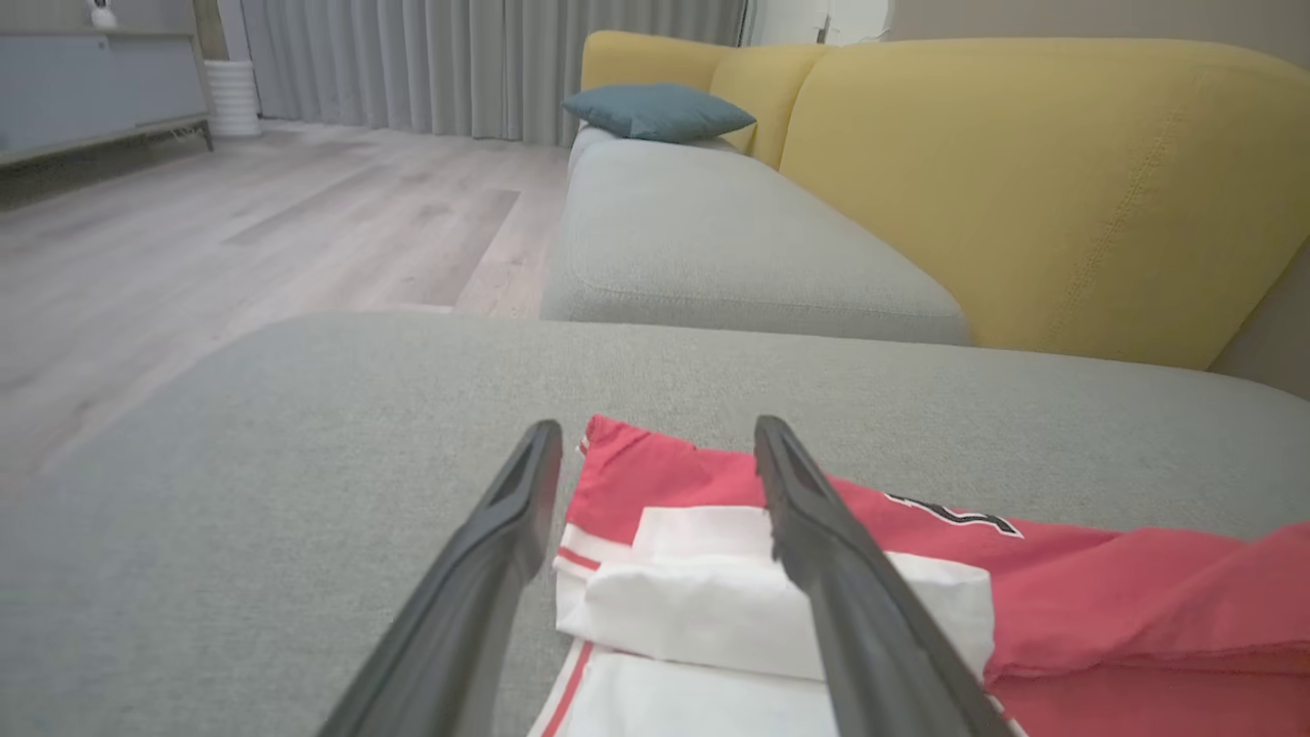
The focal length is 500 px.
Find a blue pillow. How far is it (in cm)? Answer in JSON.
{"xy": [656, 110], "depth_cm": 151.7}
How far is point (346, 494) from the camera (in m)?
0.23
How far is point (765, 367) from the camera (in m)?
0.37
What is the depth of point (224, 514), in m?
0.21
